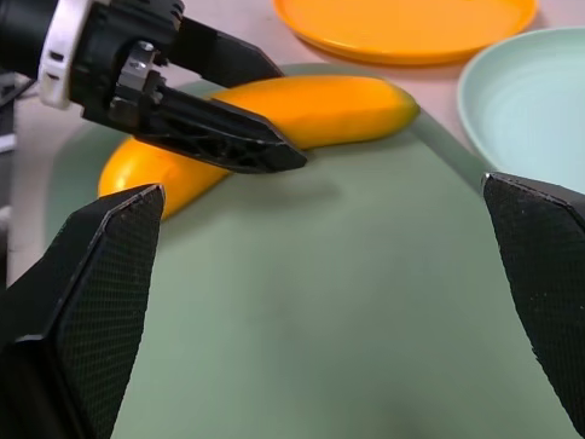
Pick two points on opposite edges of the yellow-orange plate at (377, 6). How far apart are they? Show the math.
Physical size ≈ 19.2 cm
Opposite edges: (276, 6), (536, 6)
Size in pixels = 536 - 276 = 260 px
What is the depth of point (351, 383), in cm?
16.6
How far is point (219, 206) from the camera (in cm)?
23.5
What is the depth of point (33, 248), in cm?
22.9
